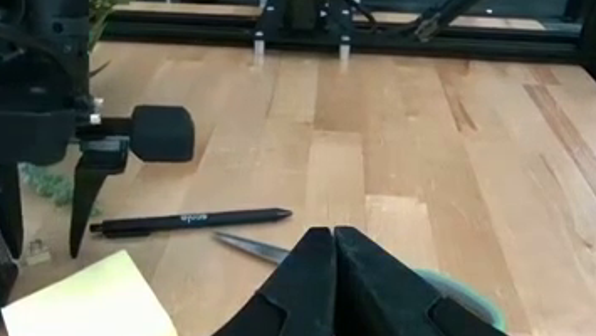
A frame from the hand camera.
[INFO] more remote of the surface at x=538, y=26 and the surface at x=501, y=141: the surface at x=538, y=26
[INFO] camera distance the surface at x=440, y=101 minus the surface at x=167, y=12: -16.8 cm
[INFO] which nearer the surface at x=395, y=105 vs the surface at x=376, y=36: the surface at x=395, y=105
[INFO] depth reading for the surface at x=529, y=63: 68.7 cm
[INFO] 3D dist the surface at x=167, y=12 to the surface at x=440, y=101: 40.2 cm
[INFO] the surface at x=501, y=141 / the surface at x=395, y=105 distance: 11.4 cm
